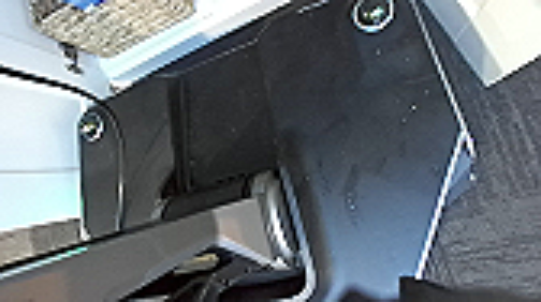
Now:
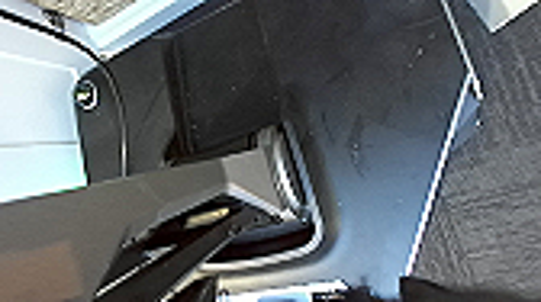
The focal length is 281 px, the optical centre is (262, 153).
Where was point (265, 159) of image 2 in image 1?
[259, 207]
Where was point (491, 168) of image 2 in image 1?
[490, 218]
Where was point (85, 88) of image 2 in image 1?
[90, 120]
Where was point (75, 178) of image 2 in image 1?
[71, 205]
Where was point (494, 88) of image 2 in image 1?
[491, 139]
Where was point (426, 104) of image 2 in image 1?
[420, 158]
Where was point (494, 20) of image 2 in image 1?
[488, 75]
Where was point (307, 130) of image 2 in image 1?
[304, 175]
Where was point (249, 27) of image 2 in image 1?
[252, 71]
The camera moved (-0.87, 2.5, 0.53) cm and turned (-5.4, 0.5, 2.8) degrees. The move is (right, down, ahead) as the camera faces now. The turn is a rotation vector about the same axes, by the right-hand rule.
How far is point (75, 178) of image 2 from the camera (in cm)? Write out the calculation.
Match in image 1: (71, 205)
Lens distortion: small
With the camera's turn undone = (71, 205) rotated by (5.4, -0.5, -2.8) degrees = (72, 187)
Shift in y = 187 - 178 = 9 px, too small to triangulate
Estimated depth: about 60.3 cm
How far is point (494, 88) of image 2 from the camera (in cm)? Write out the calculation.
Match in image 1: (491, 139)
Lens distortion: small
With the camera's turn undone = (491, 139) rotated by (5.4, -0.5, -2.8) degrees = (488, 101)
Shift in y = 101 - 88 = 13 px
Pixels from centre = 101 - 153 = -52 px
Depth = (focal length * move down - pixels from centre * move ahead) / shift = (281 * 2.5 - (-52) * 0.53) / 13 = (702.5 - (-27.56)) / 13 = 730.06 / 13 = 56.2 cm
